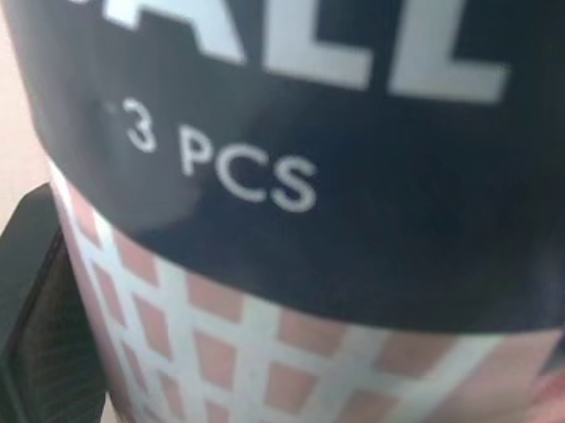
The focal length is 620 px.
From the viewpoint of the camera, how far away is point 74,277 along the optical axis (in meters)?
0.067

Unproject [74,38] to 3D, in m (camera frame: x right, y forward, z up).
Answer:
(-0.017, 0.050, 0.014)

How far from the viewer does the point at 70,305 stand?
0.066 m

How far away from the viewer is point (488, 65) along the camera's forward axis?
0.135 ft

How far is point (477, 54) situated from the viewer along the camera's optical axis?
0.041 m

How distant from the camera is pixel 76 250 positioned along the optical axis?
0.059 metres

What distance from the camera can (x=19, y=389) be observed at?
59mm

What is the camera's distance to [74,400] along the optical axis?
6.8cm

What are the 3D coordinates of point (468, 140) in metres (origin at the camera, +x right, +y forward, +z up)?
(0.013, 0.044, 0.005)

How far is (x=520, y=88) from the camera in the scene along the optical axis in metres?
0.042

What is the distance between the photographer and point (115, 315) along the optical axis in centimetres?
5.8
